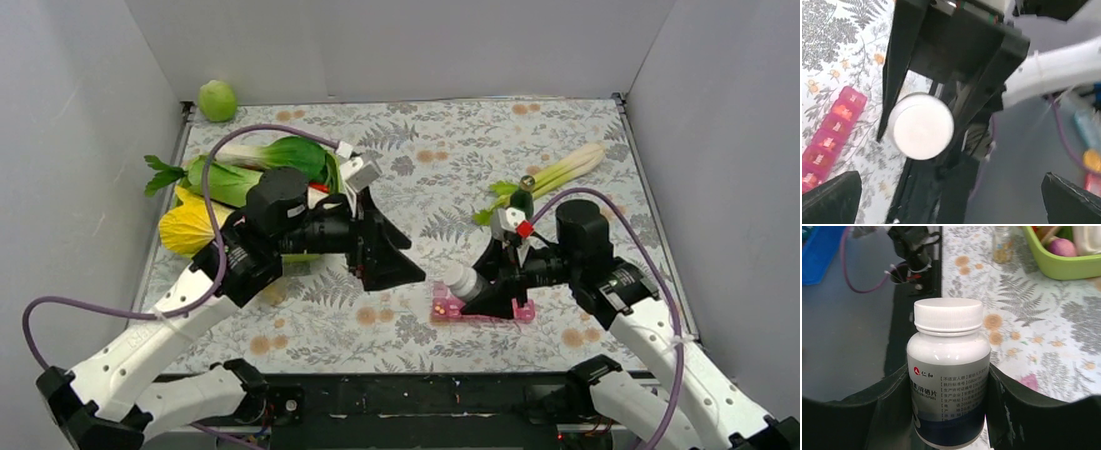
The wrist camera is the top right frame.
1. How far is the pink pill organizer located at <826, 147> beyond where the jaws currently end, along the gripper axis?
about 7.2 inches
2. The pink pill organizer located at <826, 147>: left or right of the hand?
left
